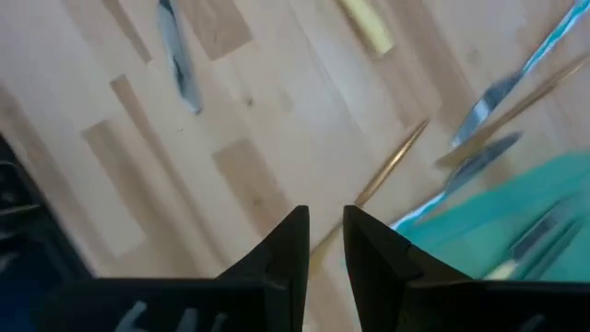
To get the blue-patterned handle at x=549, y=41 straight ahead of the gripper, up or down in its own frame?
up
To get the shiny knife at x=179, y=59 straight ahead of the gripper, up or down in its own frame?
up
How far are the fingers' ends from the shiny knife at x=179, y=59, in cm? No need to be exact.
22
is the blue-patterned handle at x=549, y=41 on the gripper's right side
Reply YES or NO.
YES
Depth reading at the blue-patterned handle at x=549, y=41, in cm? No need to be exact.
31
